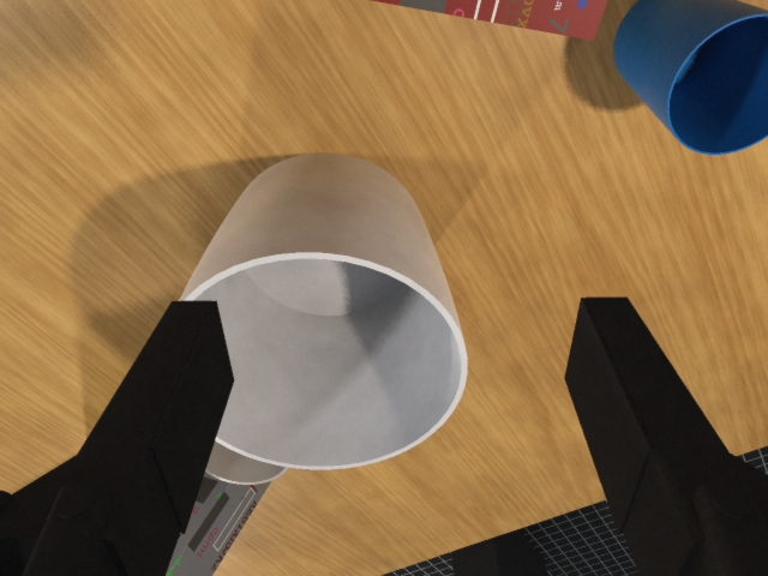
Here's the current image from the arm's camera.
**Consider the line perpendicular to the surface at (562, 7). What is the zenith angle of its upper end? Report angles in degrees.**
0°.

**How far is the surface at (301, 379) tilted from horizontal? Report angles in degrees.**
85°.

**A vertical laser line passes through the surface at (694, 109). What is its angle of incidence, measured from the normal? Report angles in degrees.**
87°.

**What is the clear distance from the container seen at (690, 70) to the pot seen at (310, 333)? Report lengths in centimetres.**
14.7 cm.

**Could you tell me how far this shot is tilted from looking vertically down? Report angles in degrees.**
37°.

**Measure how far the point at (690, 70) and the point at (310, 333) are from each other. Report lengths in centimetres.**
33.5 cm.

